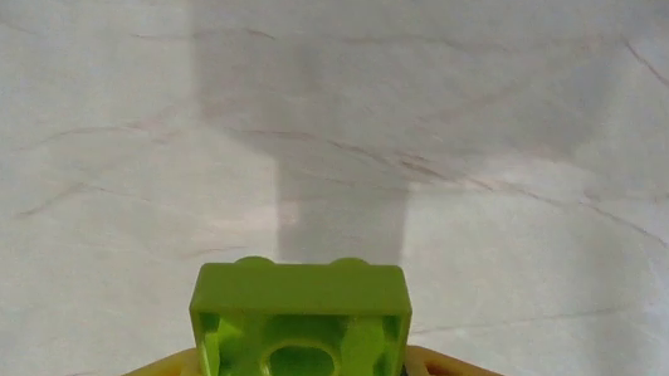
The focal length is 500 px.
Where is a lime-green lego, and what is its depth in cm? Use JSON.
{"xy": [299, 343], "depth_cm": 7.4}
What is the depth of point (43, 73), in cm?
12.4
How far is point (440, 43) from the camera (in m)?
0.10
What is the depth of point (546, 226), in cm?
12.0
